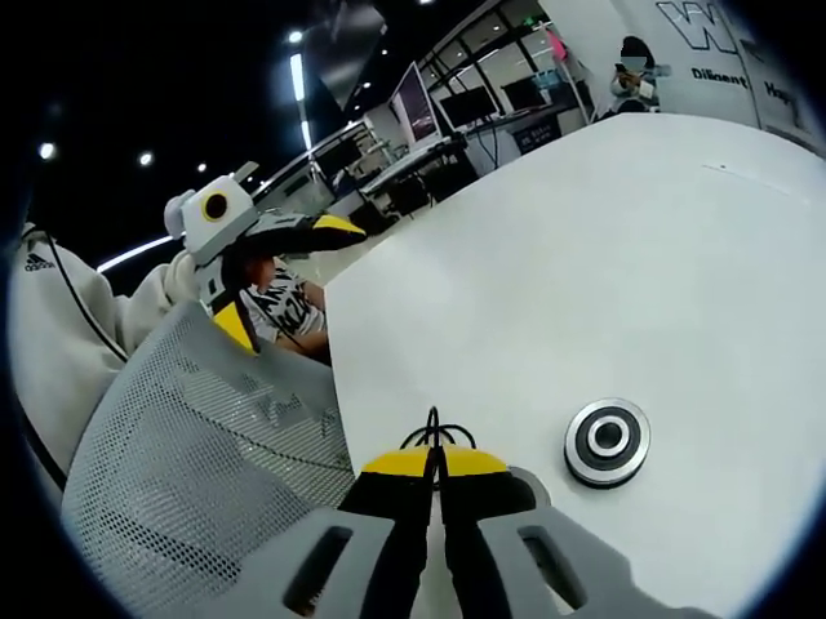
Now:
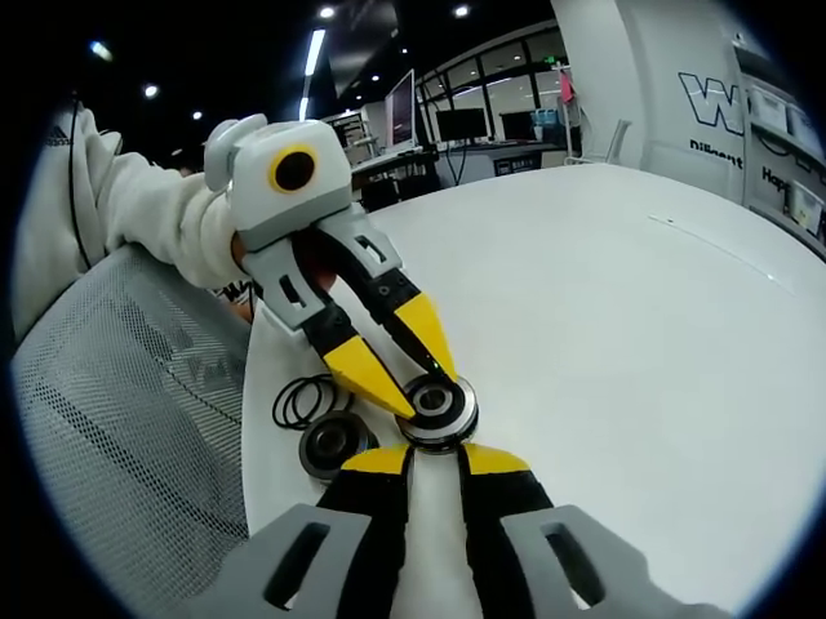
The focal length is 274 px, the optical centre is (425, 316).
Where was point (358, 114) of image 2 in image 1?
[361, 123]
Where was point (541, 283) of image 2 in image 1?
[646, 264]
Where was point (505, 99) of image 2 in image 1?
[501, 71]
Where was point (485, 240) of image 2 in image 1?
[566, 223]
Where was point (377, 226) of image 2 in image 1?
[435, 229]
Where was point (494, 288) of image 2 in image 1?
[604, 279]
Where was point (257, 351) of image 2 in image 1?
[351, 401]
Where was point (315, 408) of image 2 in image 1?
hidden
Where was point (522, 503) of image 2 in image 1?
on the gripper
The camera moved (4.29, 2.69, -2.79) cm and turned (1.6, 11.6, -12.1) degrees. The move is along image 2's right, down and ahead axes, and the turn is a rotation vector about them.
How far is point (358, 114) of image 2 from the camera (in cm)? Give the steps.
Same point in image 1: (361, 123)
Lens distortion: too large to triangulate
Depth by eye ≈ 408.1 cm
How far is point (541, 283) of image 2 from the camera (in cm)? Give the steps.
Same point in image 1: (646, 264)
Lens distortion: too large to triangulate
Depth by eye ≈ 22.4 cm
